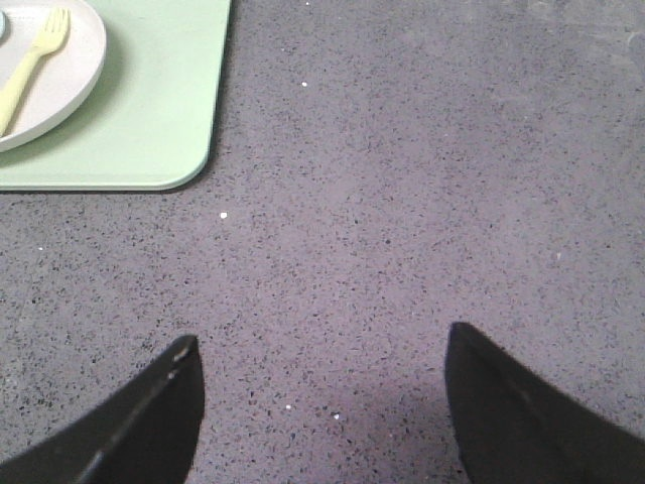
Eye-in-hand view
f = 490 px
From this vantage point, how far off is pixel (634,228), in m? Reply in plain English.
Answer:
Pixel (634,228) has a depth from the camera of 0.345 meters.
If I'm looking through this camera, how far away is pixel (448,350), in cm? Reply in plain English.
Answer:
The distance between the lens and pixel (448,350) is 11.2 centimeters.
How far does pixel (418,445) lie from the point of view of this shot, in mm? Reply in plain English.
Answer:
Looking through the camera, pixel (418,445) is about 273 millimeters away.
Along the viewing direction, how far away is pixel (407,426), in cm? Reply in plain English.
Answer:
In this image, the depth of pixel (407,426) is roughly 27.8 centimeters.
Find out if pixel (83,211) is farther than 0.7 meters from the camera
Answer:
no
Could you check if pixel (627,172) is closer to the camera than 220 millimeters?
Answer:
no
